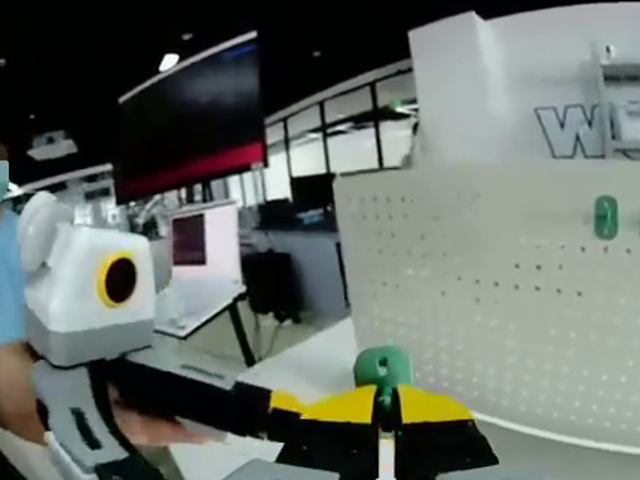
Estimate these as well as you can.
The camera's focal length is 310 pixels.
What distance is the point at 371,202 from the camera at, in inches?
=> 18.0
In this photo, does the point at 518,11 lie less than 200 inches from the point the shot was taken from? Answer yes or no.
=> Yes
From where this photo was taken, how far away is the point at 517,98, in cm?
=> 214.3
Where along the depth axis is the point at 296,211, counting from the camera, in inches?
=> 122.7
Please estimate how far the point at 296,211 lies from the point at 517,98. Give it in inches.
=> 92.3
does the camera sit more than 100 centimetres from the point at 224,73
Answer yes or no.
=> No
